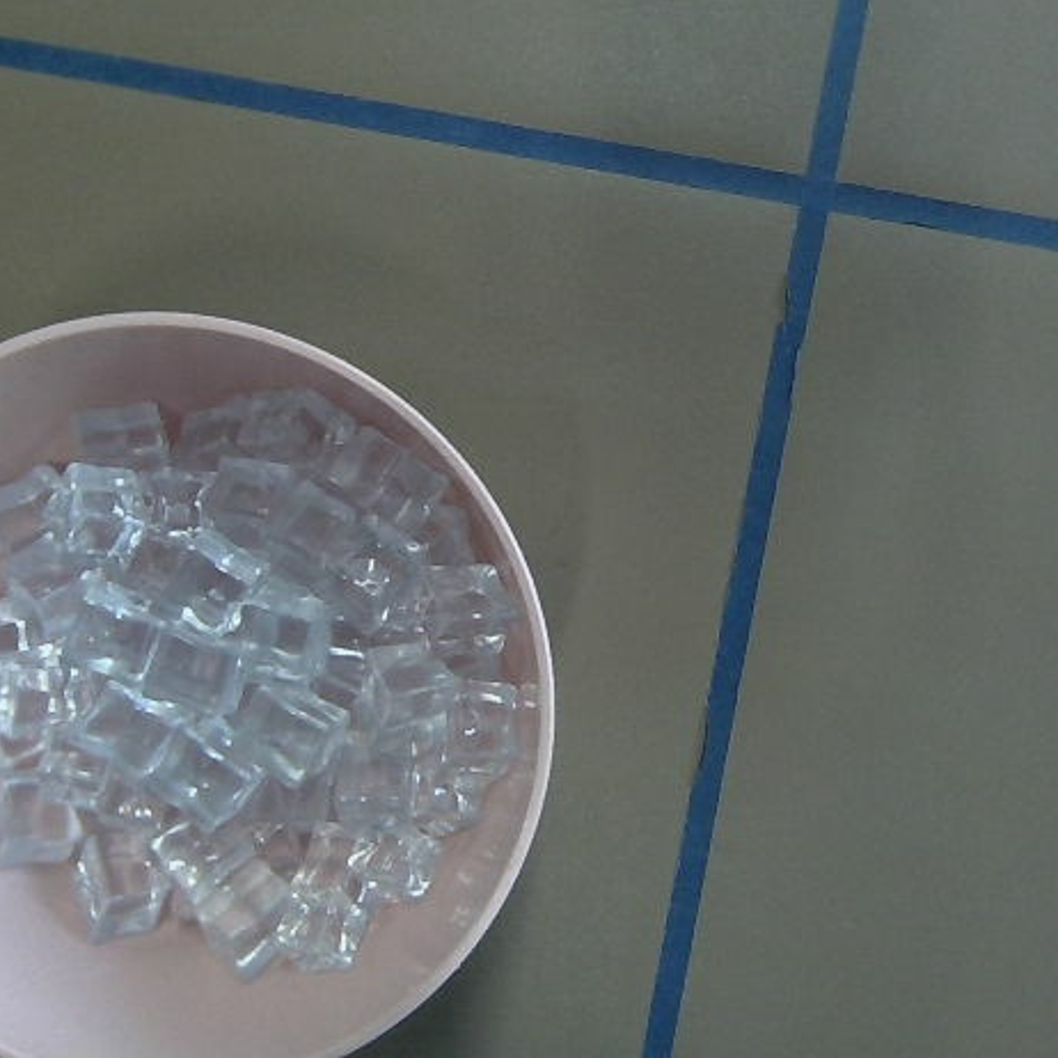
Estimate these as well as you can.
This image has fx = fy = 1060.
teleop here, will the ice at <124, 885> fit between the pads at 6 cm open? Yes or no?
yes
